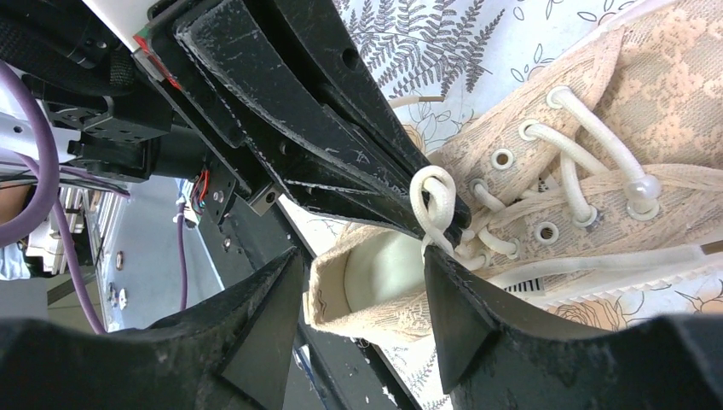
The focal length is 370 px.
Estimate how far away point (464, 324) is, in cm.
9.0
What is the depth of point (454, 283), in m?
0.102
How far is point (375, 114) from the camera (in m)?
0.138
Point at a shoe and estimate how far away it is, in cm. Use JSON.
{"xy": [615, 113], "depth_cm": 14.5}
